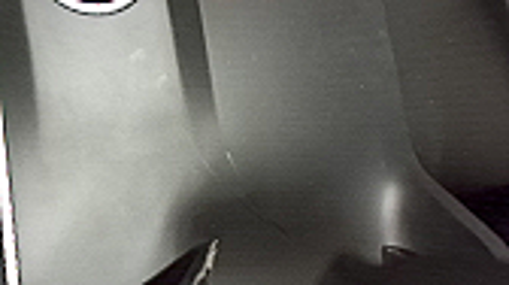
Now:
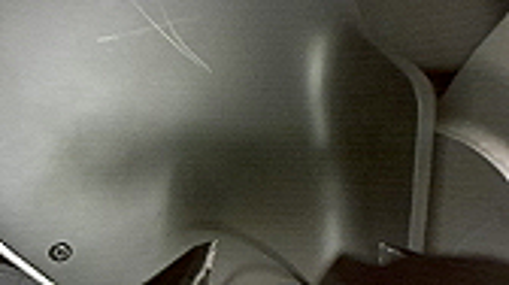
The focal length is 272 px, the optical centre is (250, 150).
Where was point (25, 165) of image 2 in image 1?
out of view
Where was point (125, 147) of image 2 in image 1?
out of view
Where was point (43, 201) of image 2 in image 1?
out of view
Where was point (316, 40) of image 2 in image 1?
[385, 196]
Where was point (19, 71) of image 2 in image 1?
[129, 260]
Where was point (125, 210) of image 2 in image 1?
out of view
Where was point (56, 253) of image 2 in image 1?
out of view
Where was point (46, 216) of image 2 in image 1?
out of view
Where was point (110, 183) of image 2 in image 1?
out of view
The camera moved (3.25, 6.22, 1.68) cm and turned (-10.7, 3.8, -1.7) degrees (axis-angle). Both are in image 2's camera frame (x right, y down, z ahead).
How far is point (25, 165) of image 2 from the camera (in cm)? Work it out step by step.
In image 1: out of view, so can't triangulate
Depth ~ 12.3 cm
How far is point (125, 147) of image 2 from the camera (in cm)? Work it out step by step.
In image 1: out of view, so can't triangulate
Depth ~ 13.6 cm
